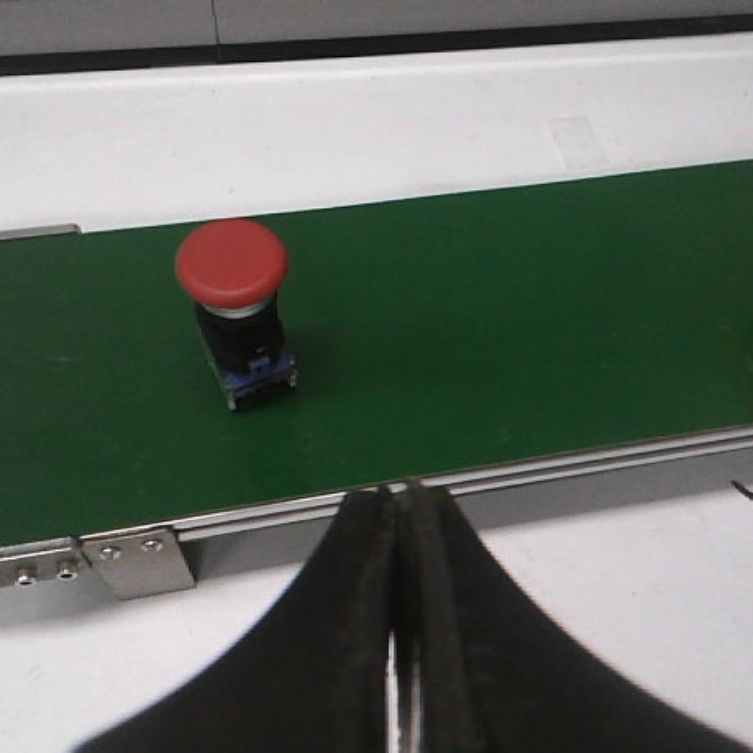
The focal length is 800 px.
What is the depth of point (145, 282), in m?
0.364
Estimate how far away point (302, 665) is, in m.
0.072
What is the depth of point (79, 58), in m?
0.540
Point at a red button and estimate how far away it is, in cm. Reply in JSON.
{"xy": [232, 263], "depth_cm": 26.8}
